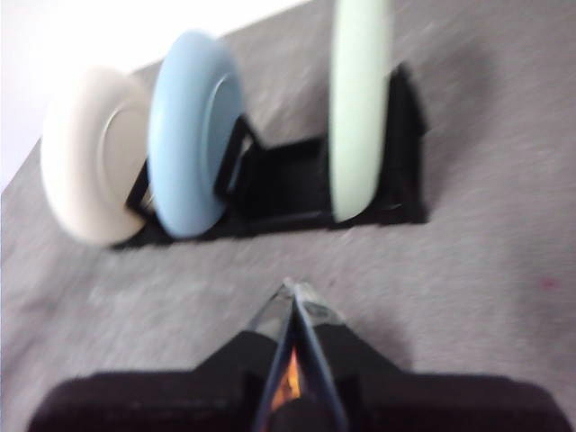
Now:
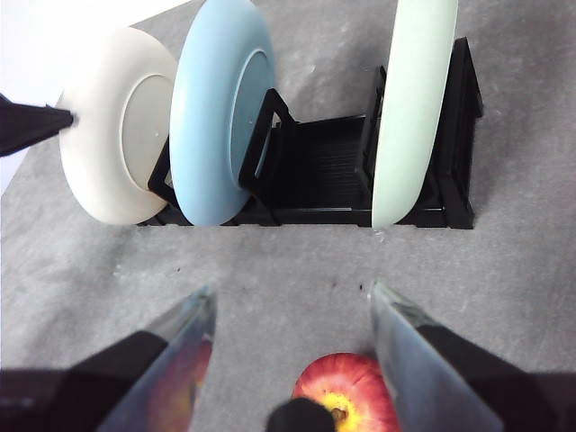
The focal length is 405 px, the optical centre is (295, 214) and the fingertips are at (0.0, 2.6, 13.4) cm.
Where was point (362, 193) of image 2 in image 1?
[328, 199]
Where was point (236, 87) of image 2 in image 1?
[208, 106]
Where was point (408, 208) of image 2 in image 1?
[366, 201]
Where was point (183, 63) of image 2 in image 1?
[159, 86]
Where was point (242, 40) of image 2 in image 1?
[213, 66]
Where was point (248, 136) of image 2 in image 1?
[221, 154]
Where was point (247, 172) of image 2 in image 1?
[221, 186]
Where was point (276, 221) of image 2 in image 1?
[250, 232]
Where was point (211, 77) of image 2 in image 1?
[186, 94]
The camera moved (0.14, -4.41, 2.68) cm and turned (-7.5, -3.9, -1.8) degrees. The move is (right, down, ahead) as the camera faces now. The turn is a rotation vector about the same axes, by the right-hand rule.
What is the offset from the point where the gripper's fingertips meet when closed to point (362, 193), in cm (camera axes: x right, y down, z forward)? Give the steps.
In image 1: (328, 199)
Lens distortion: small
With the camera's turn undone = (328, 199) rotated by (7.5, 3.9, 1.8) degrees = (358, 147)
Shift in y = 147 - 193 = -46 px
Pixels from centre = 147 - 214 = -67 px
Depth = (focal length · move down - pixels from centre · move ahead) / shift = (405 · (-4.41) - (-67) · 2.68) / (-46) = (-1786.05 - (-179.56)) / (-46) = -1606.49 / (-46) = 34.9 cm
Right of the camera = (x - centre x) · depth / focal length = (362 - 295) · 34.9 / 405 = 5.8 cm
Down from the camera = (y - centre y) · depth / focal length = (193 - 214) · 34.9 / 405 = -1.8 cm
Offset = (right, down, depth) - fingertips = (5.8, -1.8, 34.9) - (0.0, 2.6, 13.4) = (5.8, -4.4, 21.5) cm
Would closing now pinch that exact spot? no
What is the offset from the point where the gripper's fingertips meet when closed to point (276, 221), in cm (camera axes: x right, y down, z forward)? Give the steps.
In image 1: (250, 232)
Lens distortion: small
With the camera's turn undone = (250, 232) rotated by (7.5, 3.9, 1.8) degrees = (278, 178)
Shift in y = 178 - 221 = -43 px
Pixels from centre = 178 - 214 = -36 px
Depth = (focal length · move down - pixels from centre · move ahead) / shift = (405 · (-4.41) - (-36) · 2.68) / (-43) = (-1786.05 - (-96.48)) / (-43) = -1689.57 / (-43) = 39.3 cm
Right of the camera = (x - centre x) · depth / focal length = (276 - 295) · 39.3 / 405 = -1.8 cm
Down from the camera = (y - centre y) · depth / focal length = (221 - 214) · 39.3 / 405 = 0.7 cm
Offset = (right, down, depth) - fingertips = (-1.8, 0.7, 39.3) - (0.0, 2.6, 13.4) = (-1.8, -1.9, 25.9) cm
Would closing now pinch that exact spot? no
